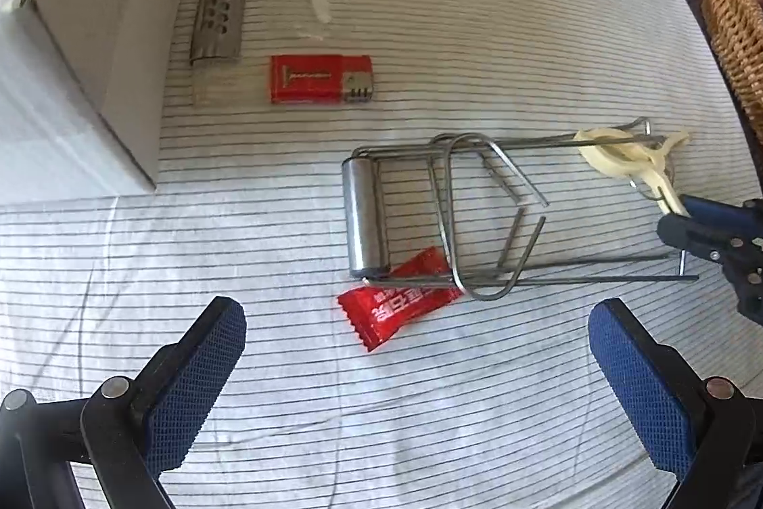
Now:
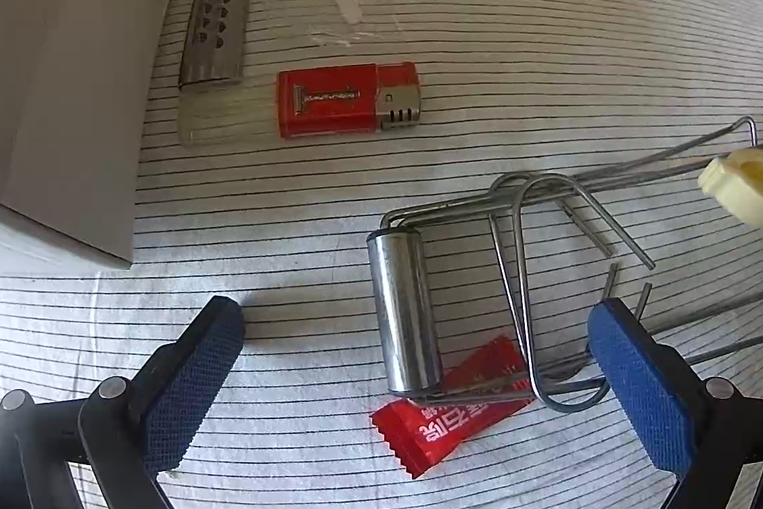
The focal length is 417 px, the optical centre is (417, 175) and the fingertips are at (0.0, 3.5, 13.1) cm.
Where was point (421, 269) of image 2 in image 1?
[379, 189]
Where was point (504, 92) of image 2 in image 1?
[437, 81]
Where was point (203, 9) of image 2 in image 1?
[210, 2]
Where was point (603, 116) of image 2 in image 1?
[509, 103]
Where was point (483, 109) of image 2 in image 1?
[420, 93]
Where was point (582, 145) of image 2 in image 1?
[492, 123]
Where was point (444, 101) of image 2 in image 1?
[391, 85]
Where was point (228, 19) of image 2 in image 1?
[230, 12]
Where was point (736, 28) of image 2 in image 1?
[640, 42]
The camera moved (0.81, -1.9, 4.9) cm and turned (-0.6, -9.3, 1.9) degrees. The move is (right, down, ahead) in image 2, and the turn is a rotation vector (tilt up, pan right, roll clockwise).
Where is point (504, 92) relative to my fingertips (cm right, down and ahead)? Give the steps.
In image 1: (437, 81)
Lens distortion: small
Without the rotation = (437, 81) rotated by (0.6, 9.3, -1.9) degrees = (503, 73)
Parallax in y = 73 − 92 = -19 px
Pixels from centre = 73 − 175 = -102 px
Depth = (focal length × move down − pixels from centre × move ahead) ÷ parallax = (417 × (-1.9) − (-102) × 4.9) ÷ (-19) = (-792.3 − (-499.8)) ÷ (-19) = -292.5 ÷ (-19) = 15.4 cm
Right of the camera ≈ 3.3 cm
Down from the camera ≈ -3.2 cm
Offset = (right, down, depth) − fingertips = (3.3, -3.2, 15.4) − (0.0, 3.5, 13.1) = (3.3, -6.7, 2.3) cm
Would closing now pinch that exact spot? no
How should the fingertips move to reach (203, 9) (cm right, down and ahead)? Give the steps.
In image 1: (210, 2)
Lens distortion: too large to triangulate
Estimated depth ≈ 13.6 cm
Right of the camera ≈ -8.2 cm
Down from the camera ≈ -6.4 cm
Offset = (right, down, depth) − fingertips = (-8.2, -6.4, 13.6) − (0.0, 3.5, 13.1) = (-8.2, -9.9, 0.5) cm
Would closing now pinch that exact spot? no
